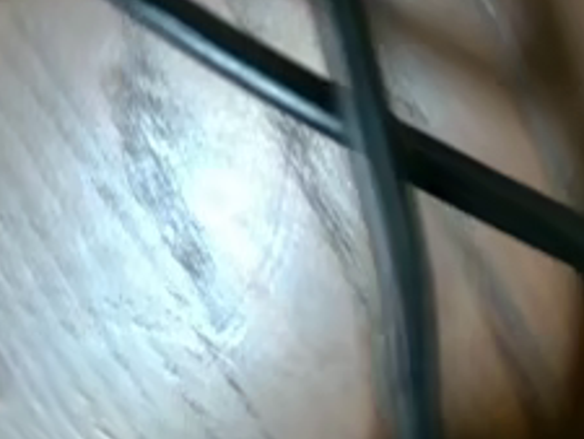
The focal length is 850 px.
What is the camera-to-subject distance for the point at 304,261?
3.92 inches

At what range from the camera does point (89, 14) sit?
0.342 ft

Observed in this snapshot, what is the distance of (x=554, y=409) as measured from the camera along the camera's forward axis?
9.0 cm

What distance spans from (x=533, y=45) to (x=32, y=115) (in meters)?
0.064

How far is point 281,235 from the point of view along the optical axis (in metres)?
0.100

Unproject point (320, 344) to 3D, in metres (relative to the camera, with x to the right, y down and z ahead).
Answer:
(0.004, 0.015, 0.101)

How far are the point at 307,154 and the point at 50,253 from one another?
4.2cm

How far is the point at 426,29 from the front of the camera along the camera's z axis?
3.41 inches

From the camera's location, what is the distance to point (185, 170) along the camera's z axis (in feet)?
0.340

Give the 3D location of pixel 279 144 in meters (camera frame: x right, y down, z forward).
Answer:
(-0.001, -0.008, 0.097)

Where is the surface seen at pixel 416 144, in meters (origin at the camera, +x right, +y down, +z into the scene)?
(0.013, -0.008, 0.088)

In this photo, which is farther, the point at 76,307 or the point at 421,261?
the point at 76,307

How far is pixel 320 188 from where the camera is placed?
0.096m

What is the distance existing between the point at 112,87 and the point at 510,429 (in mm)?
62

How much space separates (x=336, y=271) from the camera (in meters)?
0.098

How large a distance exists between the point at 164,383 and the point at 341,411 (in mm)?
26

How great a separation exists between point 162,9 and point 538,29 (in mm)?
42

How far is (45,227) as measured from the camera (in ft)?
0.380

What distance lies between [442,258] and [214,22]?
3.6 cm

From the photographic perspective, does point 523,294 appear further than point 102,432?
No

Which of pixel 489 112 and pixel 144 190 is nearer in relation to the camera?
pixel 489 112
